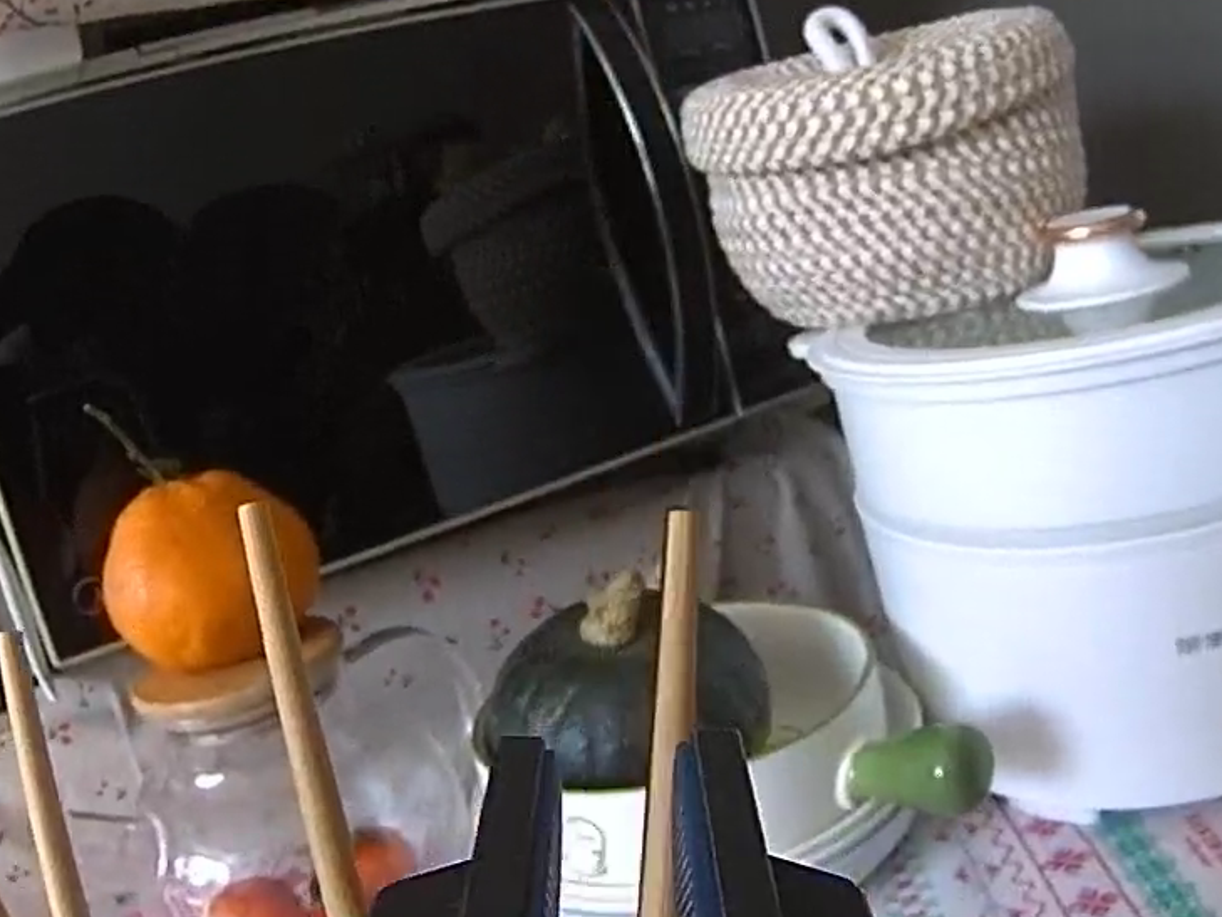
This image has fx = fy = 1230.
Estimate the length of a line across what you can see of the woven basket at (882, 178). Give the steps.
Actual size ~ 15.5 cm
Opposite edges: (709, 180), (1081, 141)
Size in the image = sqrt((1081 - 709)**2 + (180 - 141)**2) = 374 px
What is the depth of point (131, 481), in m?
0.525
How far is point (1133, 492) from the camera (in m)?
0.365
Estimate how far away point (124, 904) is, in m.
0.546
